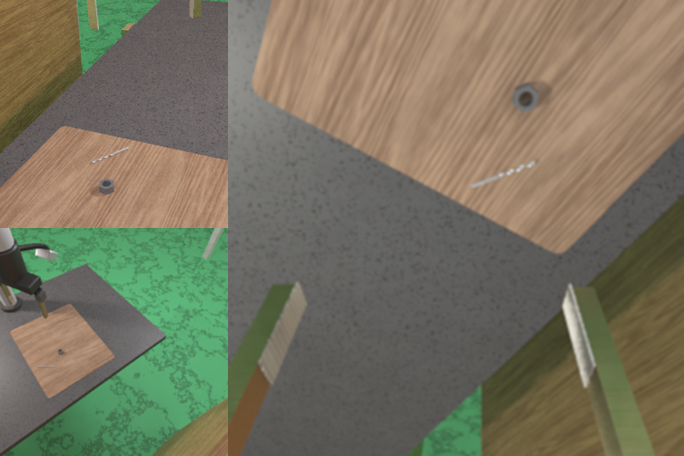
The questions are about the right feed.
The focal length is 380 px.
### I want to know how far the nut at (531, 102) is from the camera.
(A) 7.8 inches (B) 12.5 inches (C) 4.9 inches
B

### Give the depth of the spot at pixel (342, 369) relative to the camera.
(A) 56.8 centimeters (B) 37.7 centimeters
A

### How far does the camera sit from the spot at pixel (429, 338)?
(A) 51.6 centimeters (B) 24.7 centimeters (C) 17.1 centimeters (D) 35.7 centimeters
A

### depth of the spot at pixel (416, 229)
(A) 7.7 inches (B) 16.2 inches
B

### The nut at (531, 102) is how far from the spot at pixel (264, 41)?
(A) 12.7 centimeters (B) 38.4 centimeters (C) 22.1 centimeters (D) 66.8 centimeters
C

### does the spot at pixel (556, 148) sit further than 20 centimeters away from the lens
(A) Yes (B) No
A

